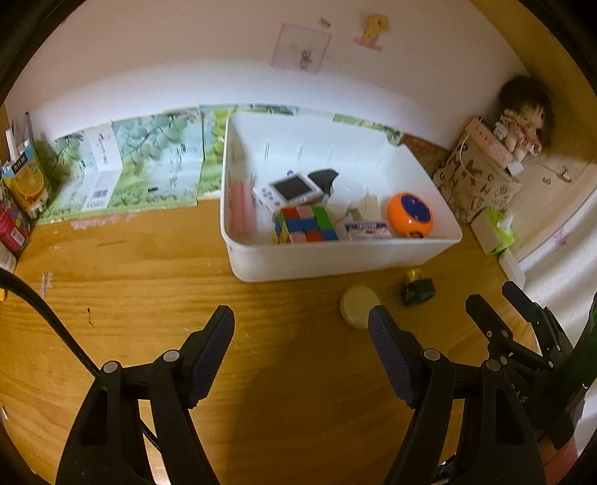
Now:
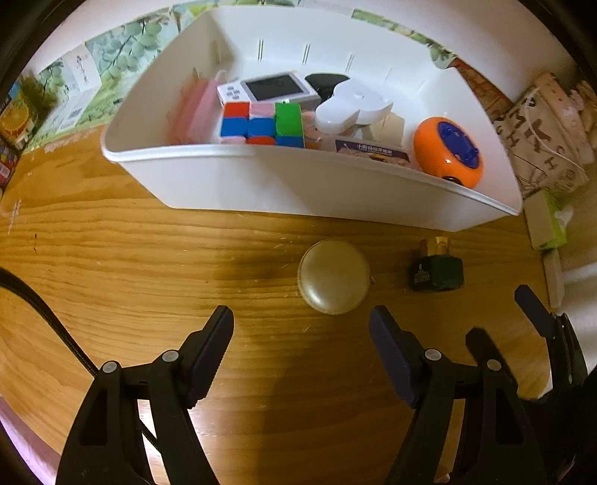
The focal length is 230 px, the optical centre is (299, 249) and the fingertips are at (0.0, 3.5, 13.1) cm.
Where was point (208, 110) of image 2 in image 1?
[250, 207]
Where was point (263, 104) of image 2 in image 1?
[300, 207]
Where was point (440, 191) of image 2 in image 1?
[410, 246]
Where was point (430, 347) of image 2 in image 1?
[428, 347]
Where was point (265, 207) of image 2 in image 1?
[312, 274]
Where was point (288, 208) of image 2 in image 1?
[327, 272]
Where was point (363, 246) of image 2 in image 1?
[373, 286]
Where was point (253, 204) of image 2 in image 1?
[306, 273]
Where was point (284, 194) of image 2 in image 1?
[329, 265]
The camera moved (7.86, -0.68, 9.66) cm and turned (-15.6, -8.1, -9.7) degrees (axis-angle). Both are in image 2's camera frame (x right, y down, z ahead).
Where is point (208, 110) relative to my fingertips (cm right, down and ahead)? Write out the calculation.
Match in image 1: (250, 207)
Lens distortion: too large to triangulate
Depth by eye ≈ 17.2 cm
Right of the camera ≈ -8.5 cm
Down from the camera ≈ -12.9 cm
From the fingertips = (right, down, depth) - fingertips = (-8.5, -12.9, 17.2) - (0.0, 3.5, 13.1) = (-8.5, -16.4, 4.1) cm
Is that point where the fingertips would close? no
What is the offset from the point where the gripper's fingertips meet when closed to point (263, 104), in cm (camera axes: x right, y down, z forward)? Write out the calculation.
Match in image 1: (300, 207)
Lens distortion: too large to triangulate
Depth by eye ≈ 13.5 cm
Right of the camera ≈ -2.4 cm
Down from the camera ≈ -10.1 cm
From the fingertips = (right, down, depth) - fingertips = (-2.4, -10.1, 13.5) - (0.0, 3.5, 13.1) = (-2.4, -13.6, 0.4) cm
Is that point where the fingertips would close? no
